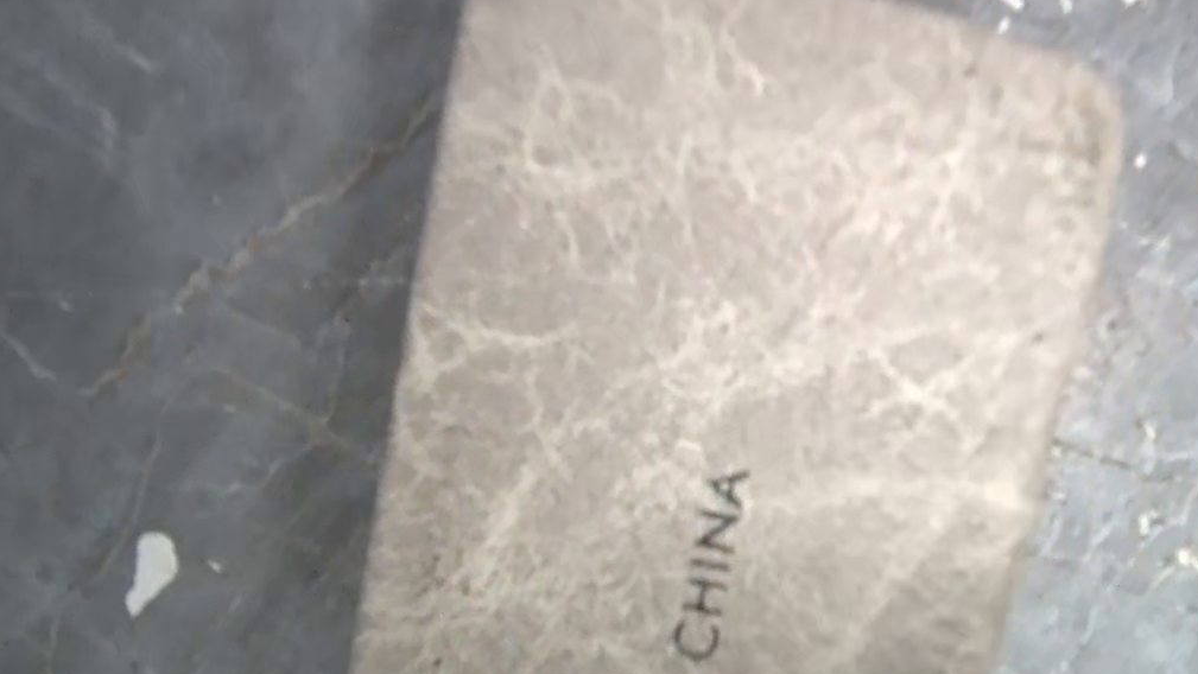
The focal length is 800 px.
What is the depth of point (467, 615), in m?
0.077
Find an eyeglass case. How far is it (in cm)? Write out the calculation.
Location: (746, 370)
Opposite edges: (380, 498), (1002, 617)
Span in the image = √((1002 - 380)² + (617 - 498)²) = 633 px
True span ≈ 6.3 cm
Distance = focal length × true span / span in the image = 800 × 6.3 / 633 = 8.0 cm
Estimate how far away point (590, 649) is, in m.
0.078
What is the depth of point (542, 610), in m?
0.078
